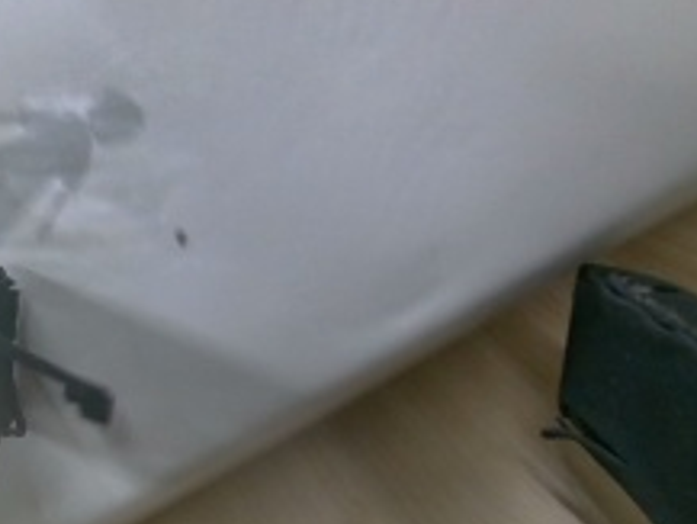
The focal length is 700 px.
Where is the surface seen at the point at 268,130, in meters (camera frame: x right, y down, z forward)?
(-0.011, -0.018, 0.097)

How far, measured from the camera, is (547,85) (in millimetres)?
103

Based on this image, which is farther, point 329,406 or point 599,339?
point 329,406

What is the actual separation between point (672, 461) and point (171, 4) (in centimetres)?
8.3

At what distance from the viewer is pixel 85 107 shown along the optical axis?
0.09 meters

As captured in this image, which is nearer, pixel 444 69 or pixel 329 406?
pixel 444 69

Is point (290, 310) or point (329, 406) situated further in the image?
point (329, 406)

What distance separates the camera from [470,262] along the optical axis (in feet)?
0.34

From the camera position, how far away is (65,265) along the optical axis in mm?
94

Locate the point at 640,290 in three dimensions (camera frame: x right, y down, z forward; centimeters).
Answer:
(3.4, 0.3, 8.9)

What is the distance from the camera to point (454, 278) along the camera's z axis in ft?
0.34

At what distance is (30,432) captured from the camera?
97mm

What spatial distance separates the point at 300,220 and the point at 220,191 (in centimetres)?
1.2

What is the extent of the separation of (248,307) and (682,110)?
0.219 ft

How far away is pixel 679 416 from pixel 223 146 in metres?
0.06

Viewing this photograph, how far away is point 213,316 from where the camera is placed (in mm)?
97

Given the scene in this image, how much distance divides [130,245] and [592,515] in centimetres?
7.8

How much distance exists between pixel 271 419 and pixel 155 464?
18 millimetres

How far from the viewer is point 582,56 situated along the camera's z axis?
10.4 cm

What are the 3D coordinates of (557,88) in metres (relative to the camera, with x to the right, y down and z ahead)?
(0.029, -0.024, 0.104)

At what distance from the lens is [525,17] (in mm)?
102
